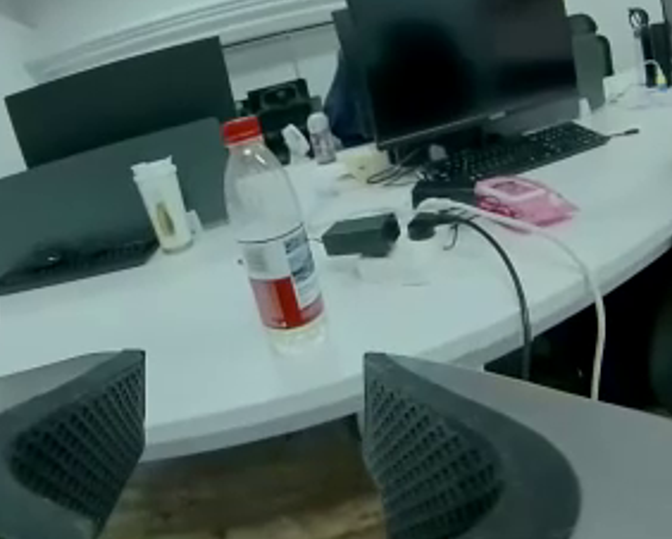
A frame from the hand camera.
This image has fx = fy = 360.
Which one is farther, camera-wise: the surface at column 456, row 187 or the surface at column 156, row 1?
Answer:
The surface at column 156, row 1
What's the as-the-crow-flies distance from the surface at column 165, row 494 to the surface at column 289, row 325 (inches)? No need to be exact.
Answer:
41 inches
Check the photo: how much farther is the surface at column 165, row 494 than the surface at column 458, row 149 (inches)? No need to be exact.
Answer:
6 inches
